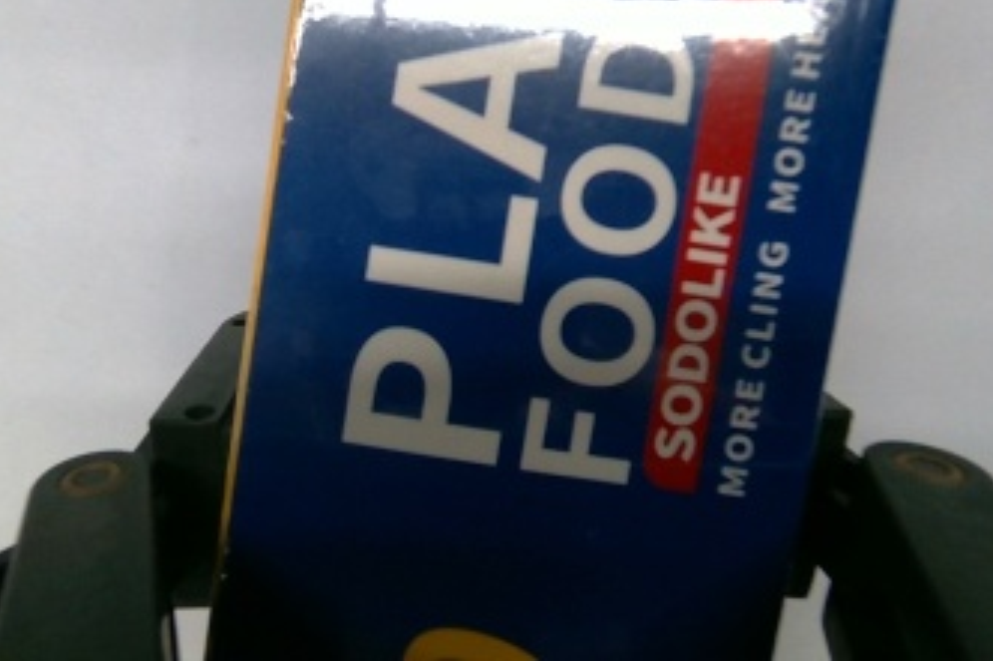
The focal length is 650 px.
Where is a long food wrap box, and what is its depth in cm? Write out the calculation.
Position in the image: (572, 139)
Edge pixels: (261, 261), (830, 340)
Size in pixels = sqrt((830 - 261)^2 + (340 - 261)^2) = 574 px
Real size ≈ 4.4 cm
Depth = focal length * real size / size in pixels = 650 * 4.4 / 574 = 5.0 cm
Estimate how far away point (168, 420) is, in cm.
6.2
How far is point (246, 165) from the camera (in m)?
0.108
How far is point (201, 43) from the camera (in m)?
0.108
